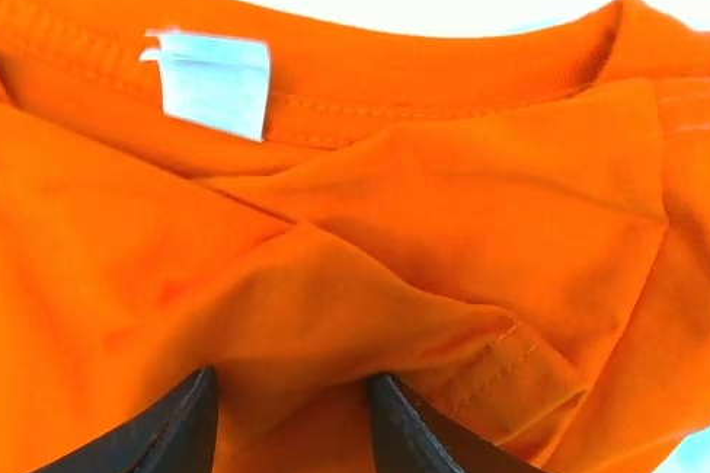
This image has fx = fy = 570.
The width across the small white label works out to one inch.
